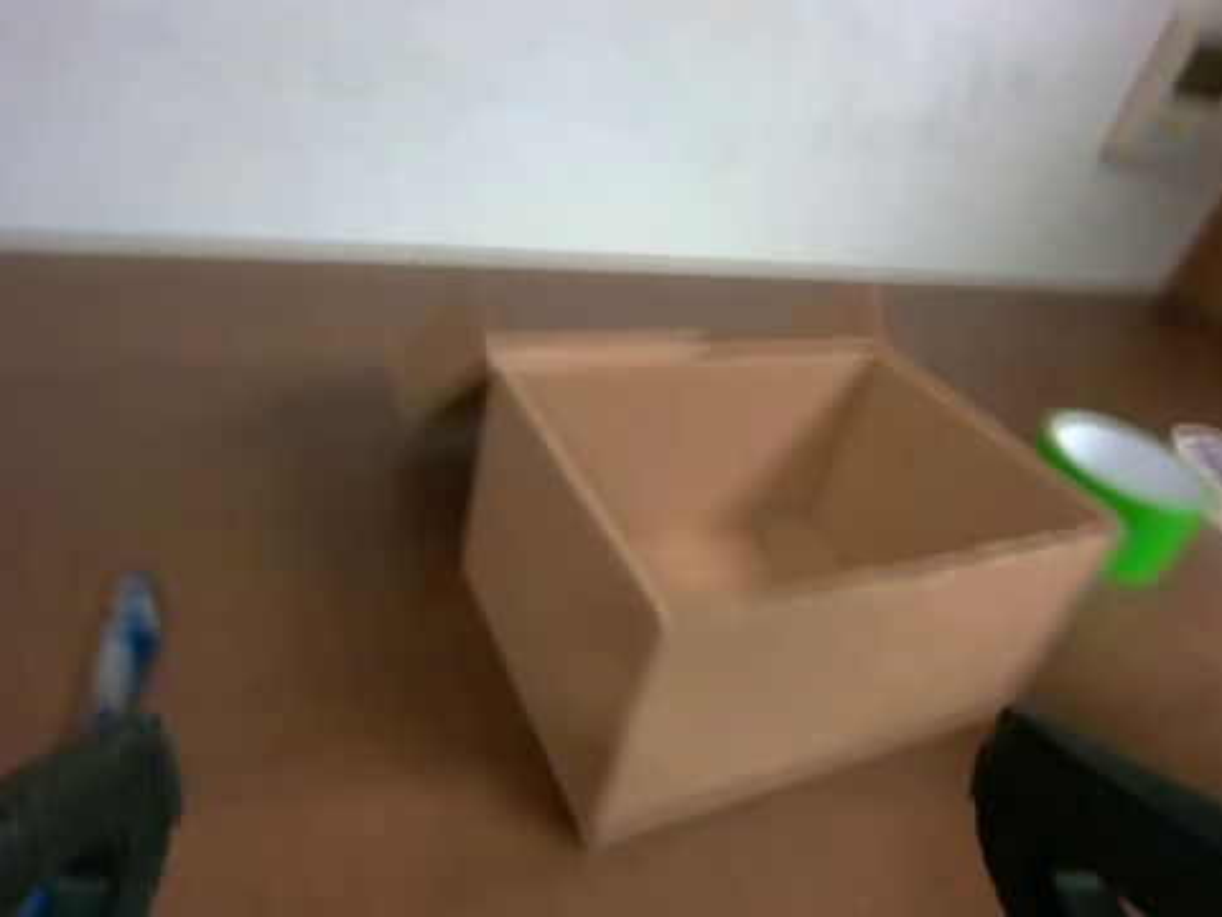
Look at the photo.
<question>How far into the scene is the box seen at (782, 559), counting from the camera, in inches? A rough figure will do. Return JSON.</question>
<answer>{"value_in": 16}</answer>
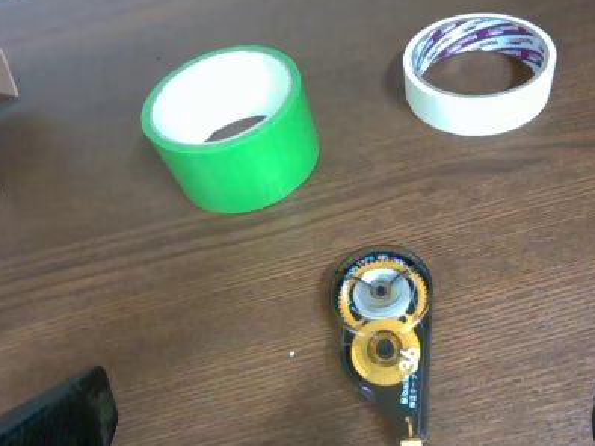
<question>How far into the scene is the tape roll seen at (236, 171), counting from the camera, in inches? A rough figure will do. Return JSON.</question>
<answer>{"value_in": 10}</answer>
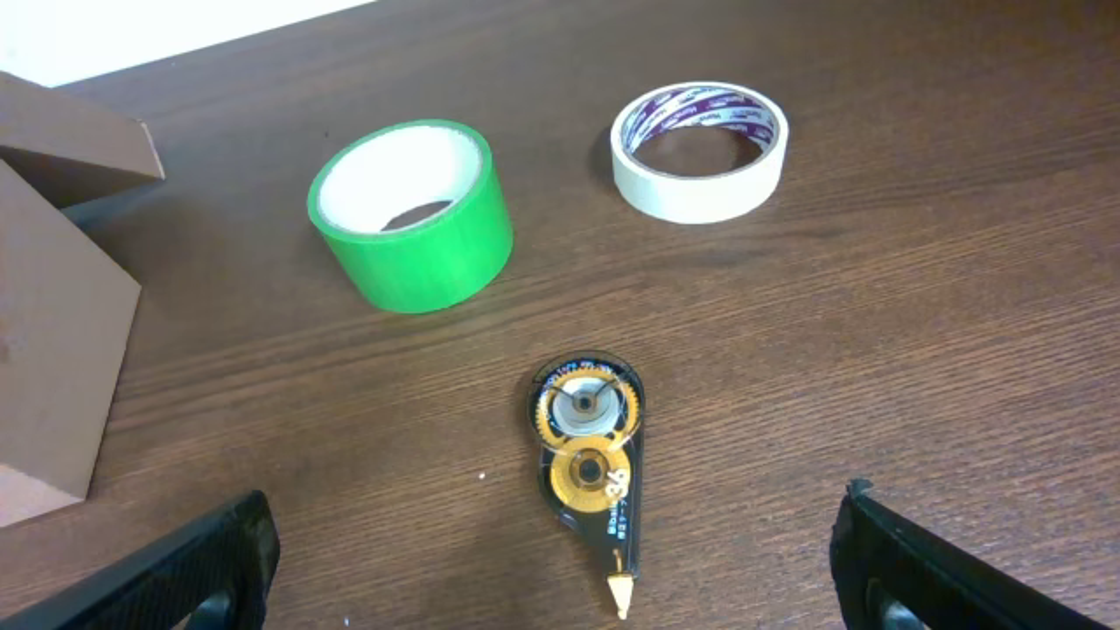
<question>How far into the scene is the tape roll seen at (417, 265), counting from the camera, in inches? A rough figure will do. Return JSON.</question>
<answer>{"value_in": 10}</answer>
